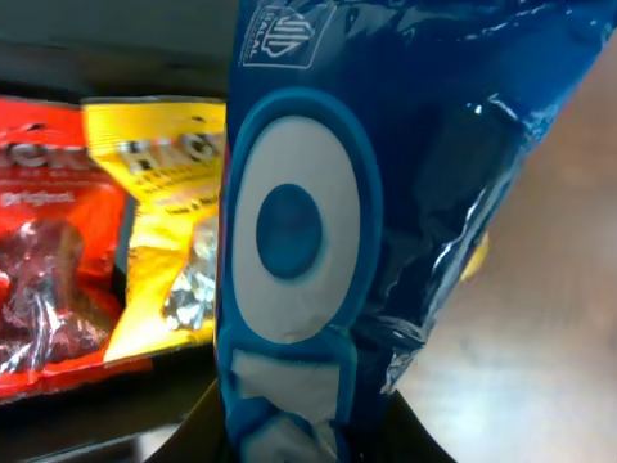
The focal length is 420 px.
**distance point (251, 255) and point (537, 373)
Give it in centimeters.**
In the real scene, point (251, 255) and point (537, 373) are separated by 56.1 cm, point to point.

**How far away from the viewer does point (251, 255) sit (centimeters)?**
In this image, the depth of point (251, 255) is roughly 6.1 cm.

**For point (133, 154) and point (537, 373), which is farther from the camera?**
Of point (133, 154) and point (537, 373), the one farther from the camera is point (537, 373).

